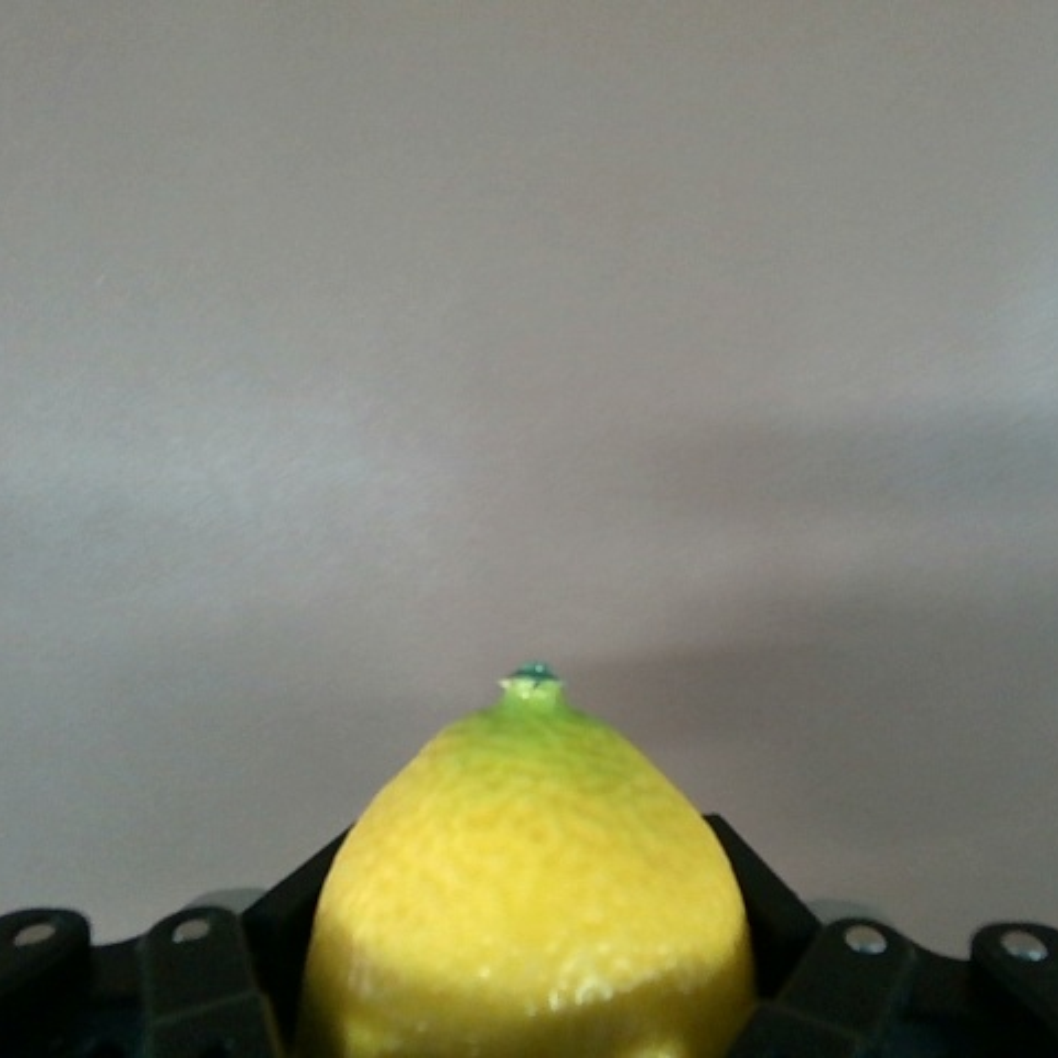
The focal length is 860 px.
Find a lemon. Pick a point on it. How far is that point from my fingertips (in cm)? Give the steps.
Where the fingertips would meet: at (548, 861), depth ≈ 16.4 cm
Lemon: at (534, 902), depth ≈ 9.8 cm
Ahead = object depth - fingertip depth = 9.8 - 16.4 = -6.6 cm
Right of the fingertips ≈ 0.3 cm
Down from the fingertips ≈ -2.0 cm
Total distance = √(ahead² + right² + down²) = √((-6.6)² + 0.3² + (-2.0)²) = 6.9 cm
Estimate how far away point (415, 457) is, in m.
0.274
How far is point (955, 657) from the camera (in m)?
0.282
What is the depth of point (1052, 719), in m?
0.284
